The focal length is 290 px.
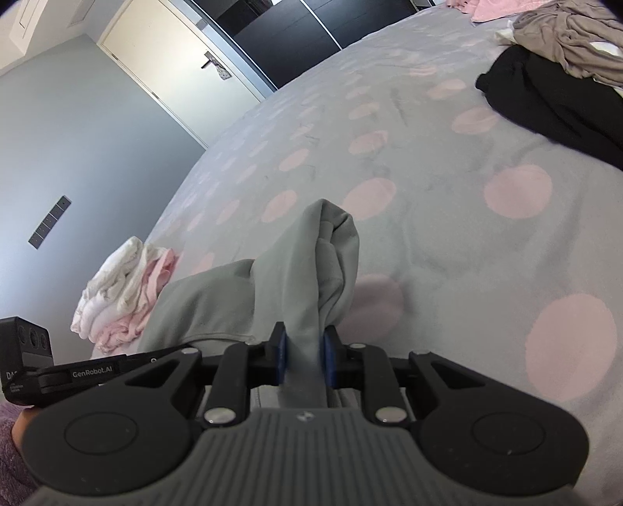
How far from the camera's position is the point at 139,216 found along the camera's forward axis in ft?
6.502

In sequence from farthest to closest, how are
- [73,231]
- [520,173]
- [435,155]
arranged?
1. [73,231]
2. [435,155]
3. [520,173]

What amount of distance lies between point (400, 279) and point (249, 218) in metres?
0.348

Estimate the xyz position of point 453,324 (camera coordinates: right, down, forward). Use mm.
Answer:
(107, 45, 192)

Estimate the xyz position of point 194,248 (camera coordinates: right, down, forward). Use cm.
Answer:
(-25.7, -3.4, 62.3)

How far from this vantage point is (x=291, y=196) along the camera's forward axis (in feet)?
1.548

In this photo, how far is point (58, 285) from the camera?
1.328 metres

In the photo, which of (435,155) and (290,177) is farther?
(290,177)

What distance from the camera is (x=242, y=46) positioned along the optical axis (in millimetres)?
1996

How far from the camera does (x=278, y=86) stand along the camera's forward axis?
2.300m

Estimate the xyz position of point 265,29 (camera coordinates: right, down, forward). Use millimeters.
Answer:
(-362, -1986, 1865)

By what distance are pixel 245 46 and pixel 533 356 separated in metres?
2.801

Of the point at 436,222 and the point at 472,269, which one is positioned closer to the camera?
the point at 472,269

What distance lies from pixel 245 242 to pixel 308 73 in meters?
1.243

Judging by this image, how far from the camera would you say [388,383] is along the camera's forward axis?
2.79 inches

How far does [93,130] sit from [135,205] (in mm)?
784

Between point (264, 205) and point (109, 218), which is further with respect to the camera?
point (109, 218)

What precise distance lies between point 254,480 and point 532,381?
0.590ft

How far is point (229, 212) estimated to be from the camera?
613 mm

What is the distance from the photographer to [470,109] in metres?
0.320

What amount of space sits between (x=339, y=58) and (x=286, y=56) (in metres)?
1.324

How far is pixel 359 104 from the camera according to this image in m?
0.565

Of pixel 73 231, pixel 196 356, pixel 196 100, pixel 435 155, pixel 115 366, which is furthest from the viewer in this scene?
pixel 196 100
